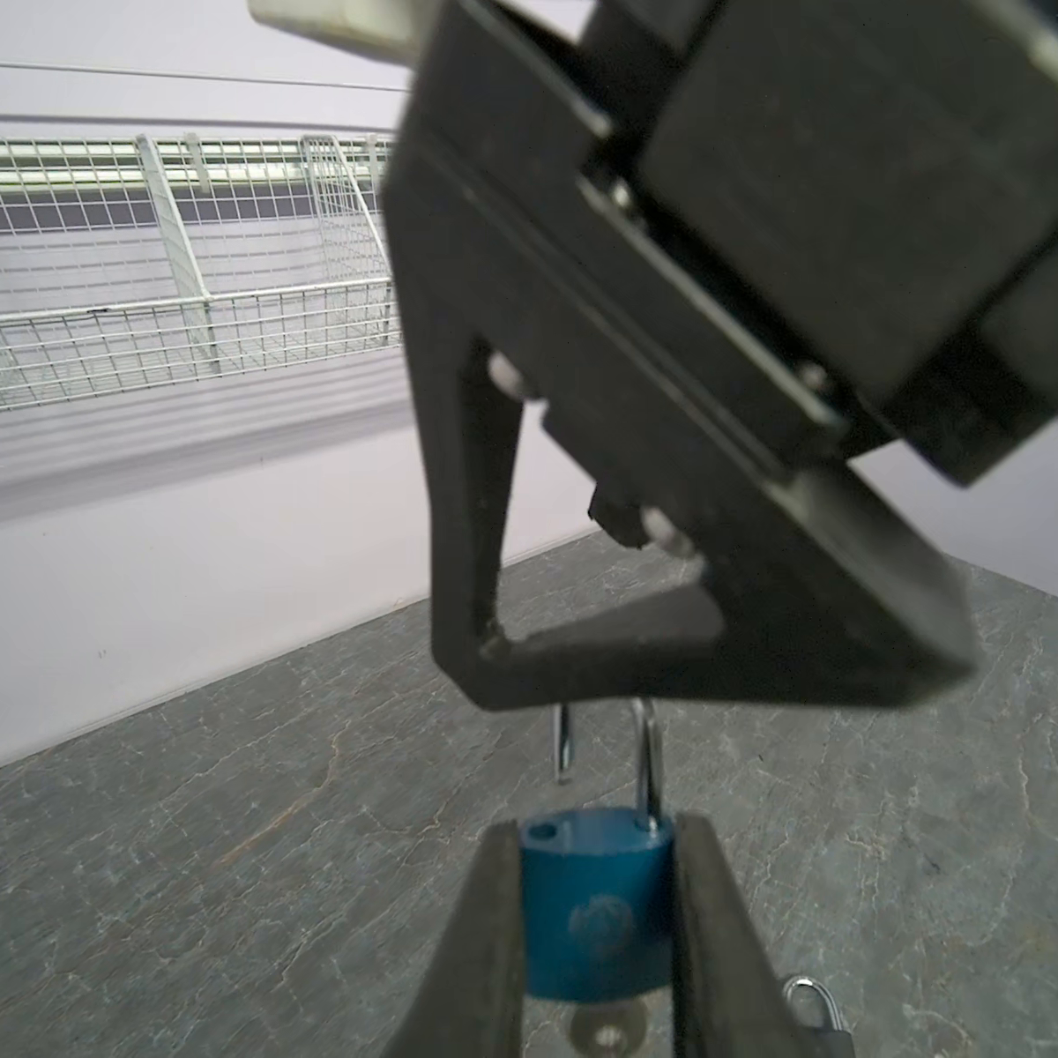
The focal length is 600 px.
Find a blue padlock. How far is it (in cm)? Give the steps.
Location: (595, 853)
Edge pixels: (521, 854), (672, 848)
Size in pixels = sqrt((672 - 521)^2 + (854 - 848)^2) = 151 px
True size: about 2.2 cm
Depth = focal length * true size / size in pixels = 600 * 2.2 / 151 = 8.7 cm
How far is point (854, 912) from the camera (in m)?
0.329
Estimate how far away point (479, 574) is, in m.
0.085
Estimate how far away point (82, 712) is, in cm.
49.9
